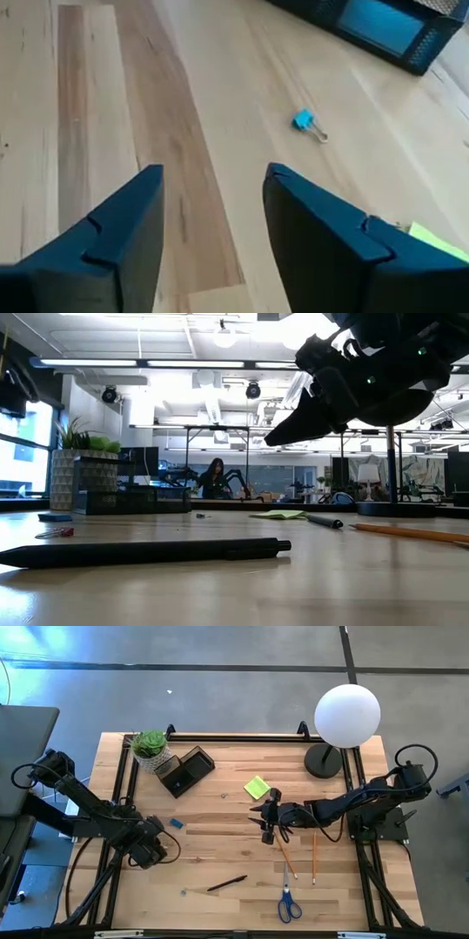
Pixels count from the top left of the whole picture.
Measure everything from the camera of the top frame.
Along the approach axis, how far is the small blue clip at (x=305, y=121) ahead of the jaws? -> About 155 mm.
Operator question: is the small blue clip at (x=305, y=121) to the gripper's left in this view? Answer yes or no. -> no
